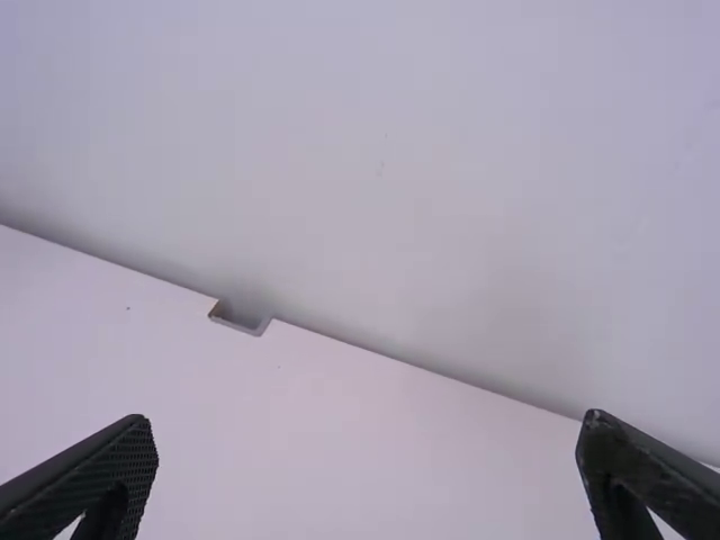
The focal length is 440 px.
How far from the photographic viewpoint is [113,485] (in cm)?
8.1

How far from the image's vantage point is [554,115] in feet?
1.03

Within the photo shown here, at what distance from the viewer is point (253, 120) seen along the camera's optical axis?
1.273 feet

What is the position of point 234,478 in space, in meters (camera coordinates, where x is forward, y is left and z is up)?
(0.357, 0.103, -0.165)

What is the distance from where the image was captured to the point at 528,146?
0.33 metres

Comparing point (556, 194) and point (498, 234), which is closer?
point (556, 194)

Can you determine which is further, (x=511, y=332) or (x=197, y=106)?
(x=511, y=332)

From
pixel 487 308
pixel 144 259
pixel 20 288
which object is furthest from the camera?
pixel 144 259

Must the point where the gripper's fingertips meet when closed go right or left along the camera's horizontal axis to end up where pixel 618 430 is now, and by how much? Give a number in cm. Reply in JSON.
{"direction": "right", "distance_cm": 4.7}

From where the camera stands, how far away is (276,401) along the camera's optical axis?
0.42 metres

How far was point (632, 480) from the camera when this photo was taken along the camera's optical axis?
0.247 ft

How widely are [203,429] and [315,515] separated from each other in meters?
0.12

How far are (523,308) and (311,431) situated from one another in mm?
228

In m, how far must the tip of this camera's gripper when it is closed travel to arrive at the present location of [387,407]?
0.35

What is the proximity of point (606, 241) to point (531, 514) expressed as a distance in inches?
9.41

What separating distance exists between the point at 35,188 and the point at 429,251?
0.47 metres

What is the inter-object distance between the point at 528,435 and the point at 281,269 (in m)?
0.30

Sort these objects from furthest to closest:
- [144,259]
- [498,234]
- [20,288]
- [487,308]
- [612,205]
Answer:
[144,259], [20,288], [487,308], [498,234], [612,205]

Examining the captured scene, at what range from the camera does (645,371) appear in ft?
1.37

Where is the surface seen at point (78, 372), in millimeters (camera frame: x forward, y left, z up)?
(403, 261, -90)

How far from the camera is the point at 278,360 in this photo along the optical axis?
45.3 cm

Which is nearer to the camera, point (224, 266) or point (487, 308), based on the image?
point (487, 308)

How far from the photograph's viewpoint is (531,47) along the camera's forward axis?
0.968 feet

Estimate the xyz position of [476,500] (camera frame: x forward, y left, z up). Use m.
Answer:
(0.376, -0.099, -0.193)

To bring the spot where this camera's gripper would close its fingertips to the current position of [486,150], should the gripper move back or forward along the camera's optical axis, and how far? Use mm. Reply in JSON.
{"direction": "forward", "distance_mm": 247}

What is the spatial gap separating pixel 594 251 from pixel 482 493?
0.748ft

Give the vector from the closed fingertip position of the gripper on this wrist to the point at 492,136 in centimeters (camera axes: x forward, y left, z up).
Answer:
(24.1, -9.9, 14.1)
